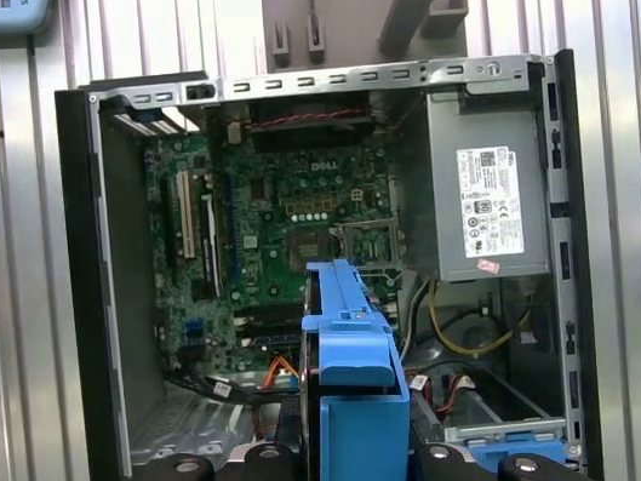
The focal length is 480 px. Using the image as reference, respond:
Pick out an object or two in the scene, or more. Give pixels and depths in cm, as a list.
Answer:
- green motherboard [252,232]: 48.6 cm

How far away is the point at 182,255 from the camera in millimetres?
477

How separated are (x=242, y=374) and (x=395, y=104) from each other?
0.985ft

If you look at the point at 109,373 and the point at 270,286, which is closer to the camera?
the point at 109,373

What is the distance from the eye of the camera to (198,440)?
1.212ft

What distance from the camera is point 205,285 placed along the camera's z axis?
19.06 inches

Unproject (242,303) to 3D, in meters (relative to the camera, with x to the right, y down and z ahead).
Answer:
(-0.078, 0.063, 0.486)

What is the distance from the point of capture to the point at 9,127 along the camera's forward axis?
1.638 feet

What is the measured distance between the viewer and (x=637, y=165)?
509mm

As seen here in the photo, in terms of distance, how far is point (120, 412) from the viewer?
0.335 metres

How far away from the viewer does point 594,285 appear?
0.513 meters

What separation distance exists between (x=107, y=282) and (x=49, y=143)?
0.833ft

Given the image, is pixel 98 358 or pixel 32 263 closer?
pixel 98 358

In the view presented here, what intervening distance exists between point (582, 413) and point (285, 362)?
0.809 feet

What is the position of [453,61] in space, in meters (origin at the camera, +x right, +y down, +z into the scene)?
(0.092, -0.124, 0.331)

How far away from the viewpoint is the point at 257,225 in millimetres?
486

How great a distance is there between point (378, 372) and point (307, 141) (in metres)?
0.312

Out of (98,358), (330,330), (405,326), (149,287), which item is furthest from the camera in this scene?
(405,326)
